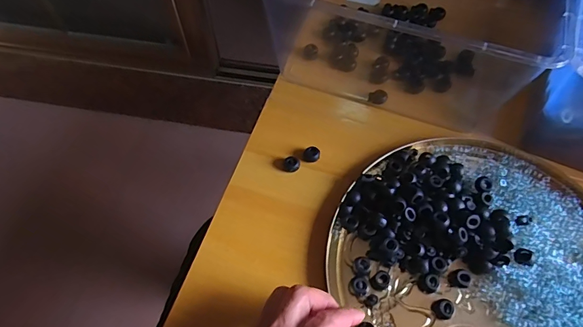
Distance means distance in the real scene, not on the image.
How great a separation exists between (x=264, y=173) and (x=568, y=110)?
0.313 m

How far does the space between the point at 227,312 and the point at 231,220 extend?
0.090 m

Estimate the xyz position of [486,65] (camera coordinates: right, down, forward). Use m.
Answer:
(0.252, -0.127, 0.504)

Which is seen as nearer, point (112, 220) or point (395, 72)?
point (395, 72)

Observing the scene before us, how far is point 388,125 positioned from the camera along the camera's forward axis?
0.470 m

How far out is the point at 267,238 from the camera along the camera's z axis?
1.303 ft

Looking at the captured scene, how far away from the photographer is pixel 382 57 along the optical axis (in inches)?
19.90

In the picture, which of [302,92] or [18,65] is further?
[18,65]

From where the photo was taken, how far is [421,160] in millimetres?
421

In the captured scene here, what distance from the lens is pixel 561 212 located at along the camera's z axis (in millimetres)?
402

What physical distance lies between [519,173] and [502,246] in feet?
0.318

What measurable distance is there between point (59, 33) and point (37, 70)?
0.132m

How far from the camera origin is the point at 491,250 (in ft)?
1.181

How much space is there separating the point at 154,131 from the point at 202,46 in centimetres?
28.4

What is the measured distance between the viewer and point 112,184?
45.78 inches

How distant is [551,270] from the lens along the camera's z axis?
0.367 meters

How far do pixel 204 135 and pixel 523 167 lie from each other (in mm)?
888

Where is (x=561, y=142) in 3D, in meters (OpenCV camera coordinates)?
(0.278, -0.021, 0.402)

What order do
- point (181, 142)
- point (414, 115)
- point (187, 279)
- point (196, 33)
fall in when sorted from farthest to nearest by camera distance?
point (181, 142)
point (196, 33)
point (414, 115)
point (187, 279)

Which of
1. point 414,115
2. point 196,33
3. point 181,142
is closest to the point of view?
point 414,115

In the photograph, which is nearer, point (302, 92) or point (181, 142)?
point (302, 92)

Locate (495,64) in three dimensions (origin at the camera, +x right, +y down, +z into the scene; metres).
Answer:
(0.263, -0.128, 0.502)

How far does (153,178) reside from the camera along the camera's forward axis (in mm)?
1174
